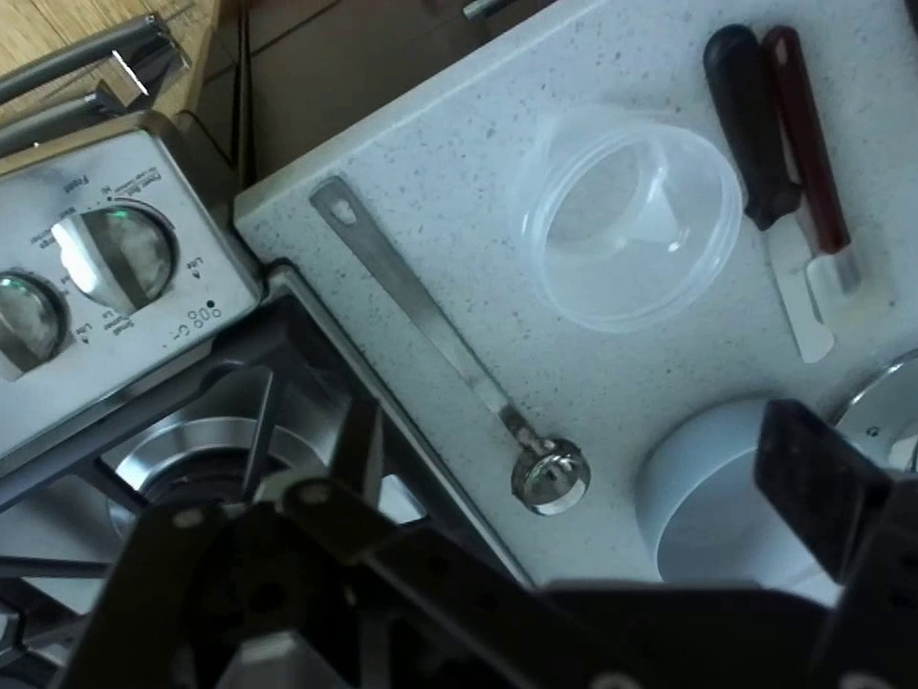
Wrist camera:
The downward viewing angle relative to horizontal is 53°.
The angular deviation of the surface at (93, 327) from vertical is 70°.
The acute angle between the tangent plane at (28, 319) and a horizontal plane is 35°.
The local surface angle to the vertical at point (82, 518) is 83°.
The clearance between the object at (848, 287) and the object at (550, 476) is 195 mm.
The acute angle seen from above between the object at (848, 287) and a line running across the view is 56°.
